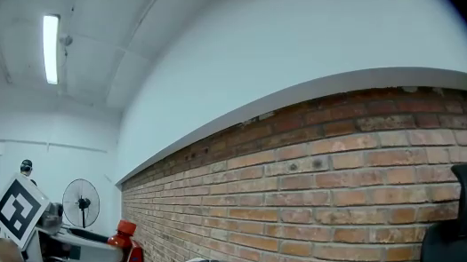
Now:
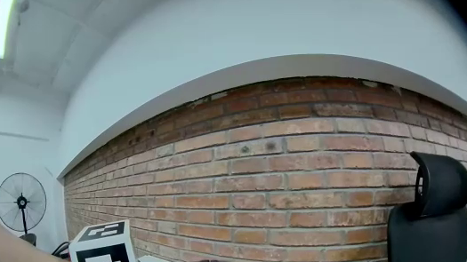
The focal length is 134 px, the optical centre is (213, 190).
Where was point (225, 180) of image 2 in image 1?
[274, 195]
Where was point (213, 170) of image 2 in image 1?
[264, 186]
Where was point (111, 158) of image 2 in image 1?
[169, 171]
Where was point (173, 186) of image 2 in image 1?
[227, 198]
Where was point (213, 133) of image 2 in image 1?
[262, 152]
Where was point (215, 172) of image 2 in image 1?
[266, 188]
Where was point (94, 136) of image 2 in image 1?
[154, 152]
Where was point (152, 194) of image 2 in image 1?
[207, 205]
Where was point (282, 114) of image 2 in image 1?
[327, 131]
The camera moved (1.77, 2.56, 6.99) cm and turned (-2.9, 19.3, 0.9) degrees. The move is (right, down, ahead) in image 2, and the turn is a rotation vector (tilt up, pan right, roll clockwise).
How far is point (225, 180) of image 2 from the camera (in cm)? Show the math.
Match in image 1: (274, 195)
Lens distortion: small
Without the rotation = (274, 195) rotated by (2.9, -19.3, -0.9) degrees = (225, 187)
Shift in y = 187 − 180 = 7 px, too small to triangulate
Estimated depth ≈ 45.3 cm
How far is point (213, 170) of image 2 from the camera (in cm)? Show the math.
Match in image 1: (264, 186)
Lens distortion: small
Without the rotation = (264, 186) rotated by (2.9, -19.3, -0.9) degrees = (217, 179)
Shift in y = 179 − 170 = 9 px, too small to triangulate
Estimated depth ≈ 47.1 cm
